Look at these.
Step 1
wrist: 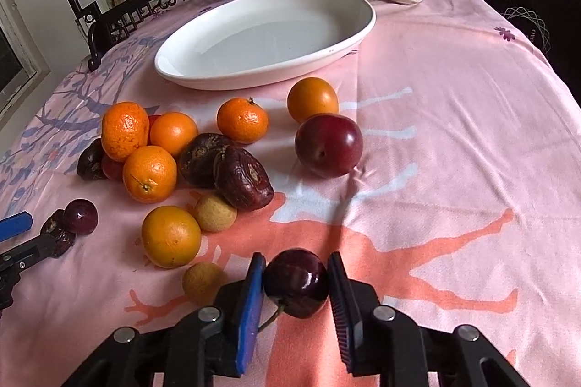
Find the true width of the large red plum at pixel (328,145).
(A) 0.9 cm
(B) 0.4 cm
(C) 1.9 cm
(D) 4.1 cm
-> D
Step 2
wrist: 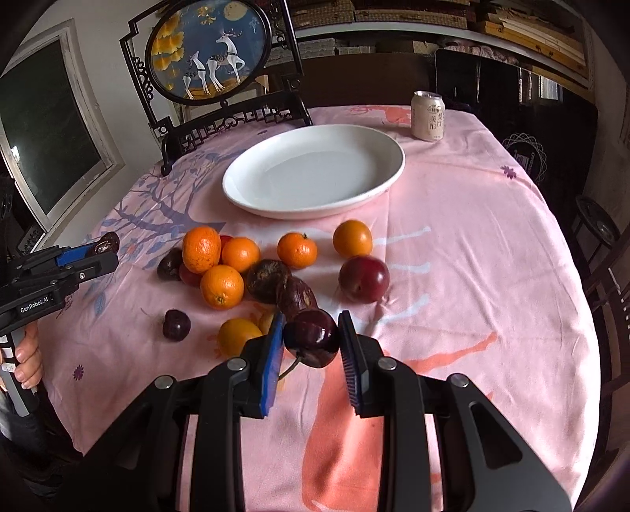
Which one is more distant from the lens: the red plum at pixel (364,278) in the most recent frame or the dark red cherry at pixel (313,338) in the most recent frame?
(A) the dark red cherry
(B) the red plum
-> B
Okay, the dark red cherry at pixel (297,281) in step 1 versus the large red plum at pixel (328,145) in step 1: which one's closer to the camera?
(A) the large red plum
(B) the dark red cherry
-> B
